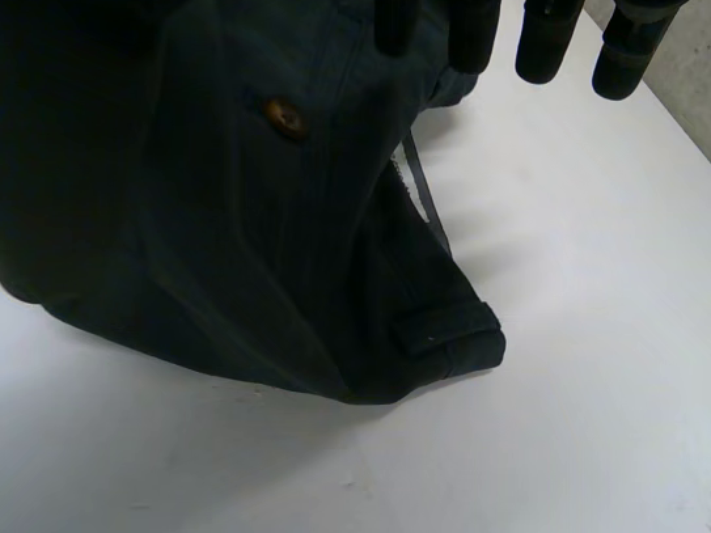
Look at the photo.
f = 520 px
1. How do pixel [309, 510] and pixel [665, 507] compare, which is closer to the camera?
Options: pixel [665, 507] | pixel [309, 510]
pixel [309, 510]
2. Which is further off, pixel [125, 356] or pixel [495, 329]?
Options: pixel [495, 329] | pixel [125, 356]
pixel [495, 329]
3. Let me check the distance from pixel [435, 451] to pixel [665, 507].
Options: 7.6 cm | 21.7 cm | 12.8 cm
12.8 cm
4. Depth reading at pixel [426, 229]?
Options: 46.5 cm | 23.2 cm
23.2 cm
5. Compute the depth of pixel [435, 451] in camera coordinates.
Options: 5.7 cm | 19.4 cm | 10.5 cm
19.4 cm
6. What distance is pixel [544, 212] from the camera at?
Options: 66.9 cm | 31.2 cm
31.2 cm
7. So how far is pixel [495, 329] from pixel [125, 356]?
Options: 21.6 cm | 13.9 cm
13.9 cm
